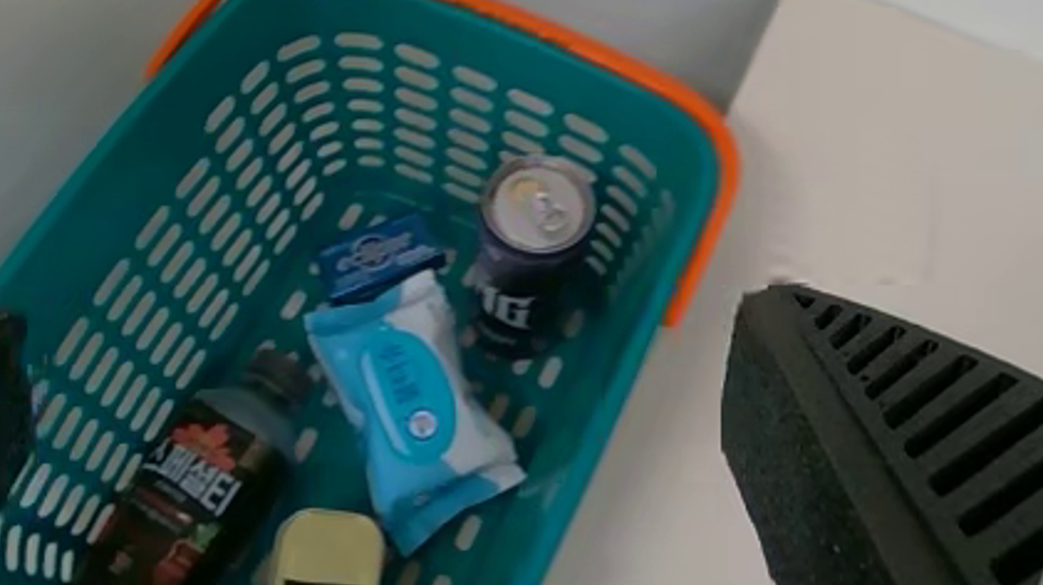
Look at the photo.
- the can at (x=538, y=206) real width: 5.1cm
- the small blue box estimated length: 7.3cm
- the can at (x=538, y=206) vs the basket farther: The basket
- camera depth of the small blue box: 60.5cm
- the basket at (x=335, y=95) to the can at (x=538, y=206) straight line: 16.2cm
